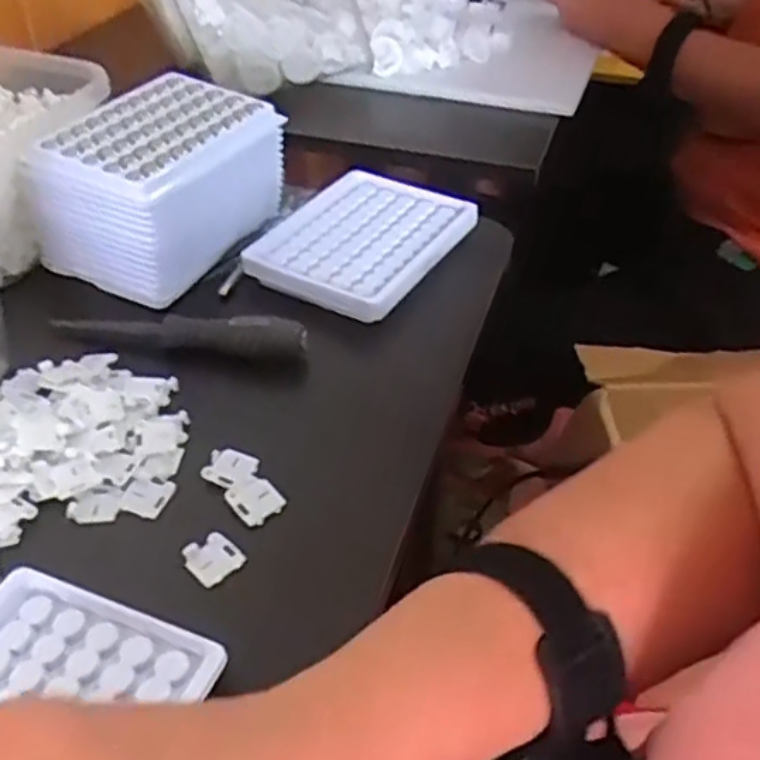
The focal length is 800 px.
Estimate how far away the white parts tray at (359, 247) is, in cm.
50.0
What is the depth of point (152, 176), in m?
0.452
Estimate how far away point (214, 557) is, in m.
0.335
